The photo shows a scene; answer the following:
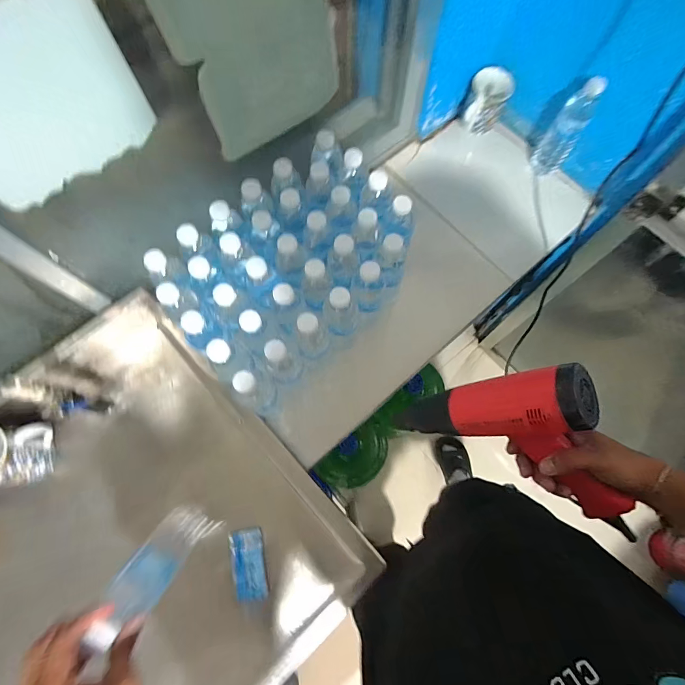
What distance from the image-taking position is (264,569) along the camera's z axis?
0.590 meters

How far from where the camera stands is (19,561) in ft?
2.030

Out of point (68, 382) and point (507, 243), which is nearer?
point (68, 382)

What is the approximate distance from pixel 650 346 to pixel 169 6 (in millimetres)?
2096

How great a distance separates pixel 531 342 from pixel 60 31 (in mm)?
1676

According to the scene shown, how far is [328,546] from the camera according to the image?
595 mm

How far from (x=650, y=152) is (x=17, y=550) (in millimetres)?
1315

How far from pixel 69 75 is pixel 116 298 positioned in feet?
1.111

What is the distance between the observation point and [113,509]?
65.1 centimetres

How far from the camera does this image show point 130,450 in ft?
2.182

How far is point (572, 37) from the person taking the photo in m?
0.700

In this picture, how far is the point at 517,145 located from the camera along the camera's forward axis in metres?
0.883

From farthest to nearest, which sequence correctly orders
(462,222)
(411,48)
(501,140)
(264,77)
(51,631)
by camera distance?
(462,222) → (501,140) → (411,48) → (264,77) → (51,631)

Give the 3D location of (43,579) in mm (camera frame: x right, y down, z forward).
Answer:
(-500, 399, 621)

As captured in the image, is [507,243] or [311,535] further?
[507,243]

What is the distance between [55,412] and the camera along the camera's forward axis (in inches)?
21.35

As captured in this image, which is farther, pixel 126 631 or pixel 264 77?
pixel 264 77

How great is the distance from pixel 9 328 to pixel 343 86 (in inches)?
35.45

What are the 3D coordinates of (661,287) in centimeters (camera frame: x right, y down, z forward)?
(142.0, -23.9, 159.7)

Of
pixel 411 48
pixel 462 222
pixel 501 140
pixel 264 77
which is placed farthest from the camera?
pixel 462 222

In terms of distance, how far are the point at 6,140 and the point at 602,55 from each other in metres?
0.936

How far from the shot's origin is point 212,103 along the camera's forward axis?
0.521 m

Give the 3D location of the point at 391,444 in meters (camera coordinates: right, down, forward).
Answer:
(0.199, 0.416, 1.460)
